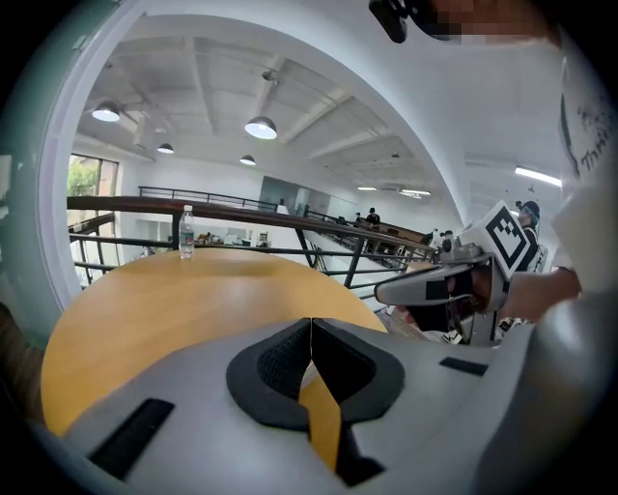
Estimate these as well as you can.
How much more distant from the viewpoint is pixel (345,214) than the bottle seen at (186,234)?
~6.74 meters

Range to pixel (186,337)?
~0.23 meters

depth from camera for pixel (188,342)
~0.22 meters

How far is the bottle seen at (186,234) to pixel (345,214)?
~7.34 meters

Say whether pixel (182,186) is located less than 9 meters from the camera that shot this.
yes

